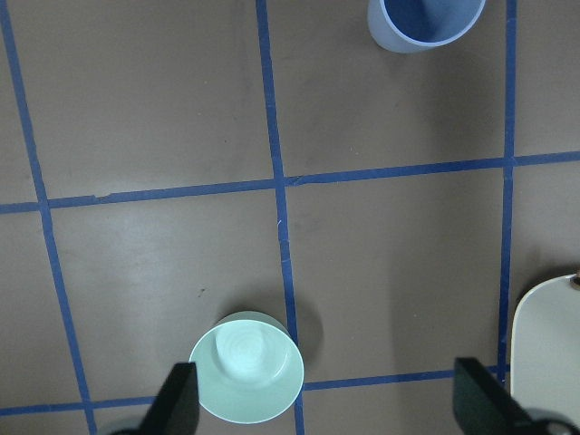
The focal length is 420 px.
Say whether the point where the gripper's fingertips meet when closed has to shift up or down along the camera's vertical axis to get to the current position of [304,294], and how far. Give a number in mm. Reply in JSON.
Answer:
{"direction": "down", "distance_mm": 28}

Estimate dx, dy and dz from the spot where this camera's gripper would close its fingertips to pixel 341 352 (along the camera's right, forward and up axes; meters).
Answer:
(0.041, 0.316, -0.097)

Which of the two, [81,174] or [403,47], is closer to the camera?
[403,47]

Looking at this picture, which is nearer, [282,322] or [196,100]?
[196,100]

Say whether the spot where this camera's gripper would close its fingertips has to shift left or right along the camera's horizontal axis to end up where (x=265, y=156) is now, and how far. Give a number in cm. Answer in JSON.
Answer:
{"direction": "left", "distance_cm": 4.2}

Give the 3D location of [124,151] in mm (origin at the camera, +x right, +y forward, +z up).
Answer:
(-172, 422, 63)

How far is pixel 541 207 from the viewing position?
0.441 m

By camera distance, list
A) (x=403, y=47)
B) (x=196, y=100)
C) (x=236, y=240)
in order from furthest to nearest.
(x=236, y=240)
(x=196, y=100)
(x=403, y=47)

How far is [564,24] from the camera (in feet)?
1.316

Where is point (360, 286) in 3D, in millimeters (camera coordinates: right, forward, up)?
(71, 458, -79)

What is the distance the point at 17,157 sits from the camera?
421mm

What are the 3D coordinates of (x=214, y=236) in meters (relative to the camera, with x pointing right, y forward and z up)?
(-0.086, 0.443, -0.024)

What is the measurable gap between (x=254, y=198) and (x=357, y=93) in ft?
0.483

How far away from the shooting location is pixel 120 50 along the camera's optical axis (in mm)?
400

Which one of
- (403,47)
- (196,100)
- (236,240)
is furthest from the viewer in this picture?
(236,240)

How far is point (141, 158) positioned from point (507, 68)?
1.227 ft

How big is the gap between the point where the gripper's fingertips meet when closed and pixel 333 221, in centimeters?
28.8

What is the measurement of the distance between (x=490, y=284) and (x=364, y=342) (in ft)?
0.501

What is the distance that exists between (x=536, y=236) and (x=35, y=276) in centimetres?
54.0

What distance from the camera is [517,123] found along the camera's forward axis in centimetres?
42.2

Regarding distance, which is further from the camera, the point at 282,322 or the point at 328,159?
the point at 282,322

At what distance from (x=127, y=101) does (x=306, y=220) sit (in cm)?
21.5

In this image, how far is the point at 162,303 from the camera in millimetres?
459

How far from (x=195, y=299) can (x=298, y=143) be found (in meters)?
0.203

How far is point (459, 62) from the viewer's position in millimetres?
408

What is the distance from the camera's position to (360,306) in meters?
0.463

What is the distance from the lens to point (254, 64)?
405 mm
